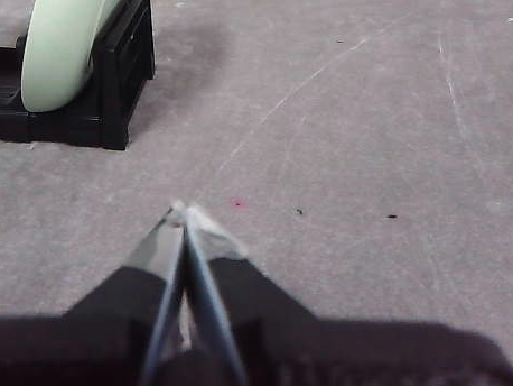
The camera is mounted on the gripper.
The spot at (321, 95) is 0.0 cm above the table.
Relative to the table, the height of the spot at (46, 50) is 8.9 cm.
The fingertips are 11.8 cm off the table.
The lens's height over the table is 21.4 cm.
